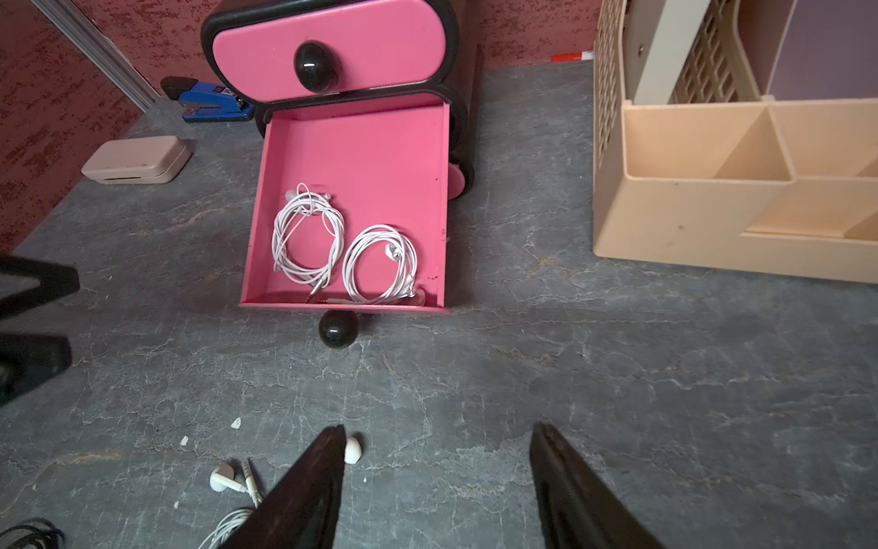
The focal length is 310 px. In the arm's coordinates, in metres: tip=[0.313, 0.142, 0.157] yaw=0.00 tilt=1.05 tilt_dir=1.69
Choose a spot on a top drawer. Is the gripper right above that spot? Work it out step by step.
Top drawer: pixel (388, 42)
Spot straight below the gripper: (479, 466)
Offset right in the image ≈ -0.029 m
Offset up in the image ≈ 0.223 m
Image right, in the arm's axes = (cos(yaw), sin(yaw)) = (cos(0.00), sin(0.00)) = (1.000, 0.000)
Image up, in the arm's axes = (-sin(yaw), cos(yaw)) = (0.000, 1.000)
Move = offset right × image right + offset up × image up = -0.029 × (1.000, 0.000) + 0.223 × (0.000, 1.000) = (-0.029, 0.223) m
Goal = tip + move = (0.313, 0.142) + (-0.029, 0.223) = (0.284, 0.365) m
Length of the move = √((-0.029)² + 0.223²) = 0.225 m
Lined up (within 0.02 m)? 0.225 ≥ 0.02, so no
